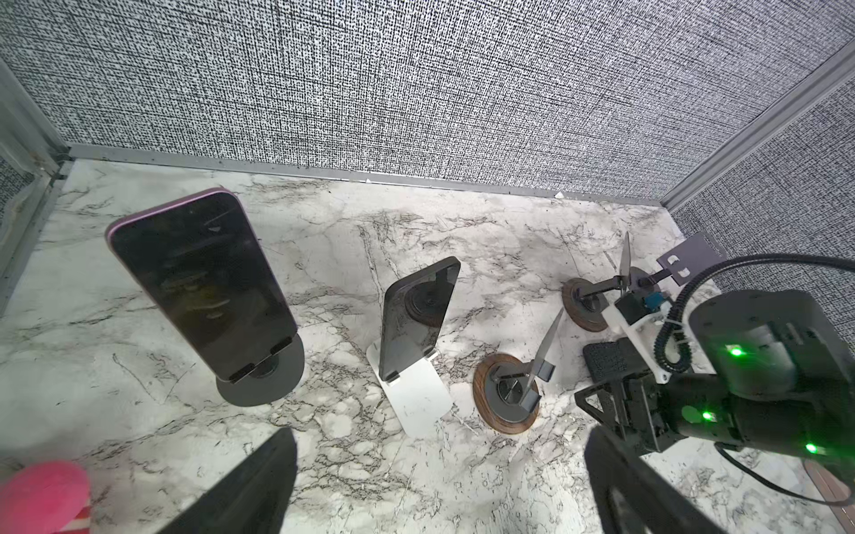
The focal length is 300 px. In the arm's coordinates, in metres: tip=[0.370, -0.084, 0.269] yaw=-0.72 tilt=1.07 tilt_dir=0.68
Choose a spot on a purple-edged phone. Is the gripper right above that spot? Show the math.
Purple-edged phone: pixel (204, 281)
Going straight down, the gripper lands at: (358, 472)
Error right in the picture: about -0.135 m
Error up in the picture: about 0.102 m
Picture right, in the arm's axes = (cos(yaw), sin(yaw)) = (cos(-0.72), sin(-0.72)) = (0.752, -0.659)
Picture up, in the arm's axes = (-sin(yaw), cos(yaw)) = (0.659, 0.752)
Move = error right * picture right + error up * picture up = -0.135 * (0.752, -0.659) + 0.102 * (0.659, 0.752) = (-0.034, 0.166) m
Target = tip + move = (0.370, -0.084) + (-0.034, 0.166) = (0.336, 0.082) m
Distance to move = sqrt((-0.034)^2 + 0.166^2) = 0.169 m
Lined up (within 0.02 m)? 0.169 >= 0.02, so no
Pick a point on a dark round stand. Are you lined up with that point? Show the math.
Dark round stand: pixel (264, 384)
Going straight down, the gripper lands at: (358, 472)
Error right in the picture: about -0.108 m
Error up in the picture: about 0.073 m
Picture right, in the arm's axes = (cos(yaw), sin(yaw)) = (cos(-0.72), sin(-0.72)) = (0.752, -0.659)
Picture up, in the arm's axes = (-sin(yaw), cos(yaw)) = (0.659, 0.752)
Move = error right * picture right + error up * picture up = -0.108 * (0.752, -0.659) + 0.073 * (0.659, 0.752) = (-0.033, 0.126) m
Target = tip + move = (0.370, -0.084) + (-0.033, 0.126) = (0.337, 0.042) m
Distance to move = sqrt((-0.033)^2 + 0.126^2) = 0.130 m
Lined up (within 0.02 m)? 0.130 >= 0.02, so no
